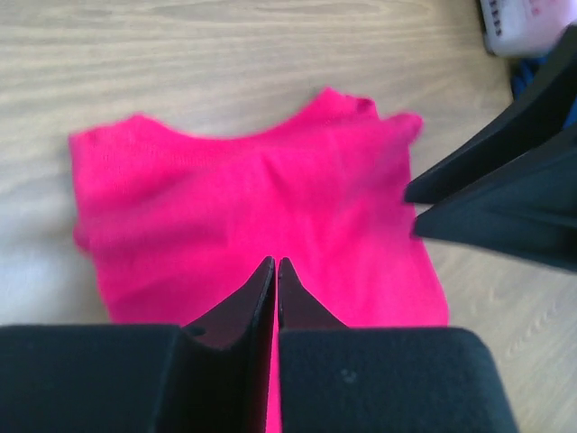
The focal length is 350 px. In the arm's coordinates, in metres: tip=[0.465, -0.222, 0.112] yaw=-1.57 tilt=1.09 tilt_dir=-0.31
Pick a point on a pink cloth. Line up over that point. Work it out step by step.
Pink cloth: at (183, 212)
Going straight down, the gripper lands at: (214, 265)
Error right in the picture ≈ -0.022 m
Error up in the picture ≈ 0.030 m
Picture right, in the arm's axes = (cos(yaw), sin(yaw)) = (cos(-1.57), sin(-1.57)) = (0.001, -1.000)
Picture up, in the arm's axes = (-sin(yaw), cos(yaw)) = (1.000, 0.001)
Move = error right · picture right + error up · picture up = -0.022 · (0.001, -1.000) + 0.030 · (1.000, 0.001) = (0.030, 0.022) m
New position = tip + move = (0.465, -0.222) + (0.030, 0.022) = (0.495, -0.200) m
Distance to move = √(0.030² + 0.022²) = 0.037 m
Lined up to begin with (within 0.02 m)? 0.037 ≥ 0.02, so no
